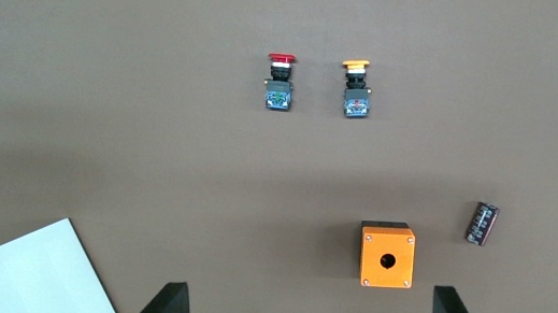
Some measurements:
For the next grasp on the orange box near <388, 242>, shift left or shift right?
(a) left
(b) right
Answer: (b) right
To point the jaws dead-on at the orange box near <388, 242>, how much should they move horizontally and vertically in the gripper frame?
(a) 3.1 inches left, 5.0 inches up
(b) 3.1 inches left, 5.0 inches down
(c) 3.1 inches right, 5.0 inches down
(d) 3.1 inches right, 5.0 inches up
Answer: (c) 3.1 inches right, 5.0 inches down
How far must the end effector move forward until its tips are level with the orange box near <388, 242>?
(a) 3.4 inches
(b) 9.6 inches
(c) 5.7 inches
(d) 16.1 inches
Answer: (d) 16.1 inches
